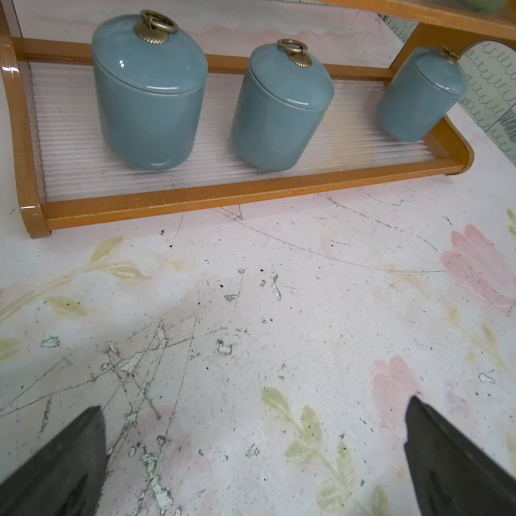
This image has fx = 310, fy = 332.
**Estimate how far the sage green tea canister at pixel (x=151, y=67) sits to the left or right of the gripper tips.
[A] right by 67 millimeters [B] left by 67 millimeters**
[B]

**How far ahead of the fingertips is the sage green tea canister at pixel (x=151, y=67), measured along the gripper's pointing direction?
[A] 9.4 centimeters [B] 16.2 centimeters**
[B]

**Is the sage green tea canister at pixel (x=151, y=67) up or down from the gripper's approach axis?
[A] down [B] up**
[B]

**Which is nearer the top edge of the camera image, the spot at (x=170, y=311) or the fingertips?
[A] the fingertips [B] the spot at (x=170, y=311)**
[B]

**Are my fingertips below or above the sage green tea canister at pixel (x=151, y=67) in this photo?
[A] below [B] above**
[A]

